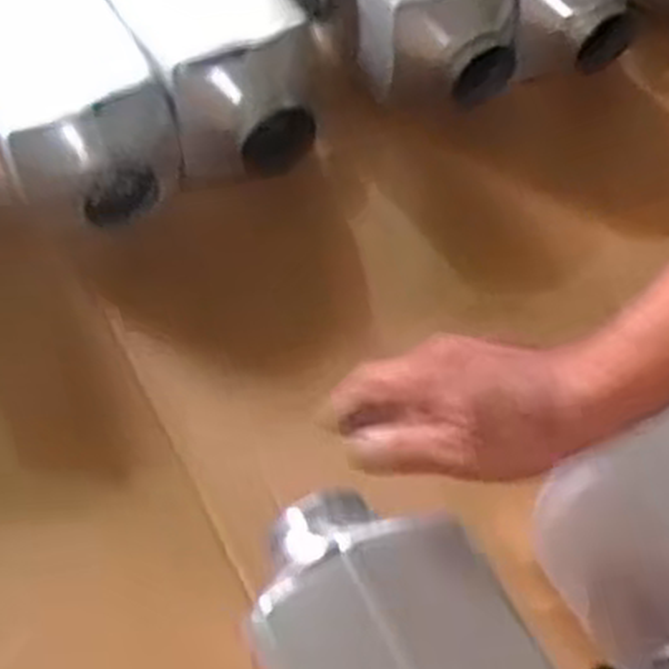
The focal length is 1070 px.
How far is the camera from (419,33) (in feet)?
3.223

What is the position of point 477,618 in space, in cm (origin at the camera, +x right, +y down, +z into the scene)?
(7.9, 15.5, 59.7)

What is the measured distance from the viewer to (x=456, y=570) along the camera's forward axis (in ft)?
2.002

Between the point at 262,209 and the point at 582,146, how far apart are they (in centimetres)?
35.6

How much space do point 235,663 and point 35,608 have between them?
134 millimetres

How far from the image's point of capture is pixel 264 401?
0.905 meters

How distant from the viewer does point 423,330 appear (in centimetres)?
92.4

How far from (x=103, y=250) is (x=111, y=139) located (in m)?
0.094

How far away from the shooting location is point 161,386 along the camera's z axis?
0.887 metres

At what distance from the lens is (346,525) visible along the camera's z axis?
0.635 m

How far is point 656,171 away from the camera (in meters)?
1.121

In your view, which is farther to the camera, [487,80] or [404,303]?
[487,80]

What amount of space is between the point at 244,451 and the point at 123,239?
0.689 ft

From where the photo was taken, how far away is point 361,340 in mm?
943

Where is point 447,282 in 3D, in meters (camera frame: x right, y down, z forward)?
(0.097, -0.045, 0.921)

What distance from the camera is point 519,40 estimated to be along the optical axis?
1026 mm

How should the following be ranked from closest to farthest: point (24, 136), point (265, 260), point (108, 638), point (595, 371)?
point (595, 371), point (108, 638), point (24, 136), point (265, 260)

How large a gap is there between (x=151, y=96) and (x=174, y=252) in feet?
0.445

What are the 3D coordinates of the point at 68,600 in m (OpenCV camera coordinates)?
(-0.173, 0.172, 0.709)

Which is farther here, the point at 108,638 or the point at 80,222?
the point at 80,222

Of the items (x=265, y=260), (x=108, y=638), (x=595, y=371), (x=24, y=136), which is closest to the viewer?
(x=595, y=371)

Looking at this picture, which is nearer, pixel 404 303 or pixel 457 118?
pixel 404 303

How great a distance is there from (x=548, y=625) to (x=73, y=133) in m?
0.527
